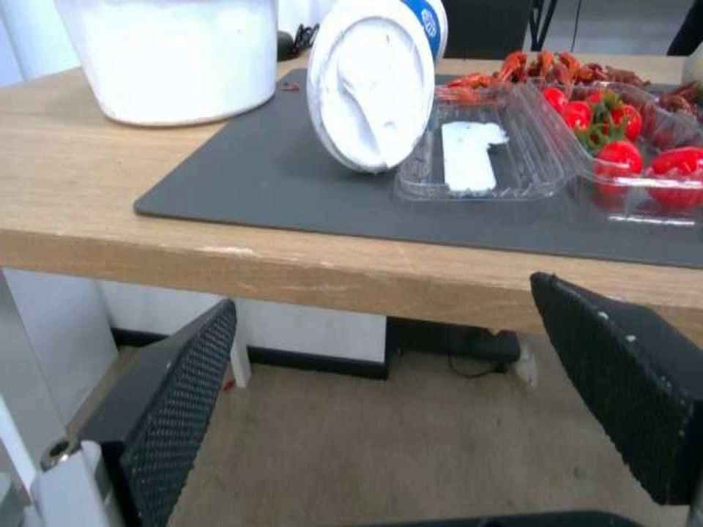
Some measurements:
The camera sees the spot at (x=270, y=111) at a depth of 0.388 m.
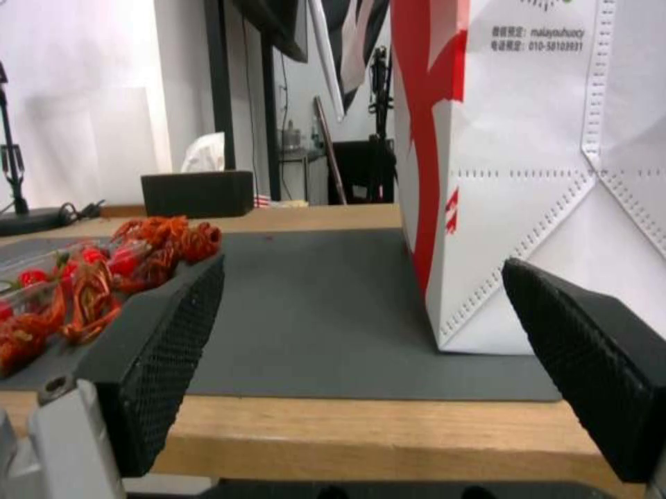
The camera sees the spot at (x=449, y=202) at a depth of 0.225 m.
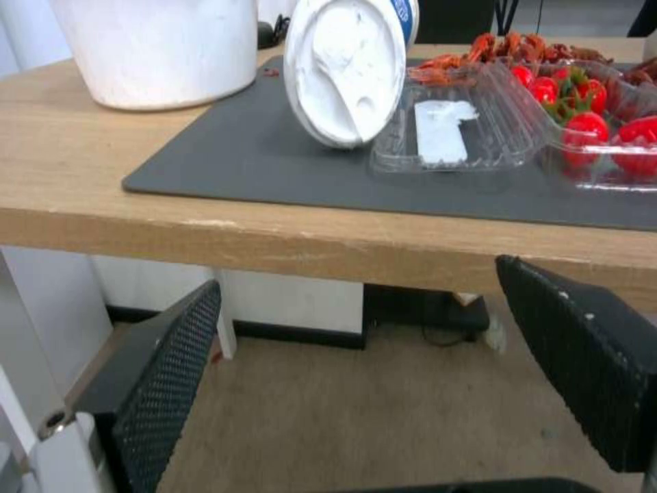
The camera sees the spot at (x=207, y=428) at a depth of 0.919 m.
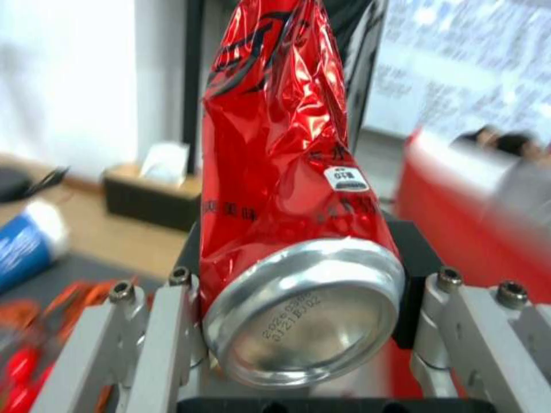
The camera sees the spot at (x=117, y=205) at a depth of 0.669 m.
